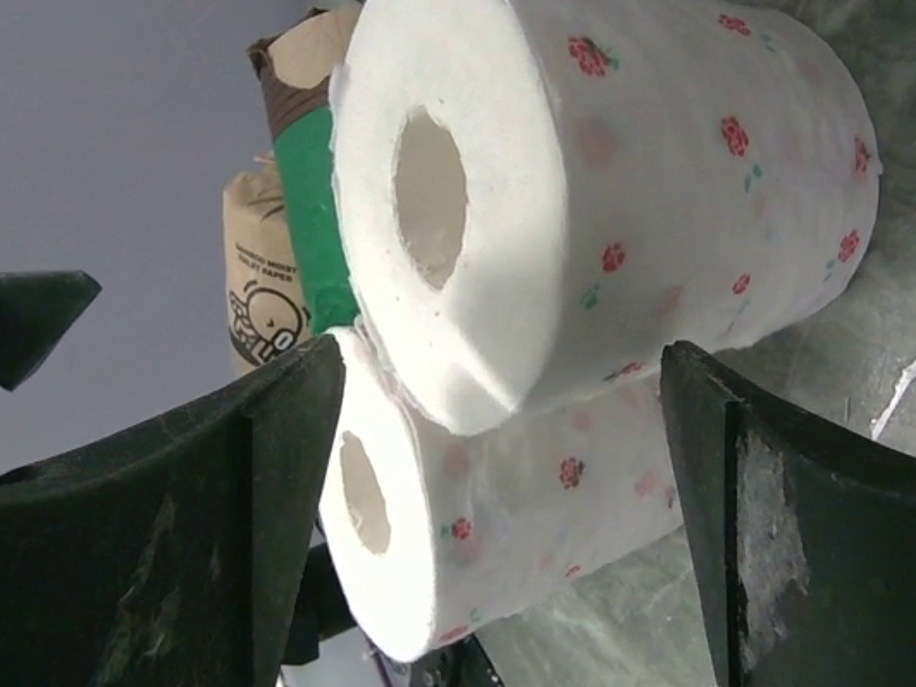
[request] If some code reports x(the white roll at pixel column 596, row 169) > x(the tan-wrapped roll at pixel column 267, row 315) for this photo, which way across the image, left or right, does its x-axis run?
(A) right (B) left
[reply] (A) right
[request] A scan reads the image's pixels row by row starting from the top. Which does it reach first, the white roll at pixel column 596, row 169 or the tan-wrapped roll at pixel column 267, row 315?
(A) the tan-wrapped roll (B) the white roll
[reply] (B) the white roll
[request] Which of the white roll at pixel column 596, row 169 or the tan-wrapped roll at pixel column 267, row 315 would a right-to-left scan of the image pass over second?
(A) the white roll (B) the tan-wrapped roll
[reply] (B) the tan-wrapped roll
[request] A time-of-flight sensor at the camera times light round trips. Which gives the shorter round trip: the white roll at pixel column 596, row 169 or the tan-wrapped roll at pixel column 267, row 315?
(A) the tan-wrapped roll (B) the white roll
[reply] (B) the white roll
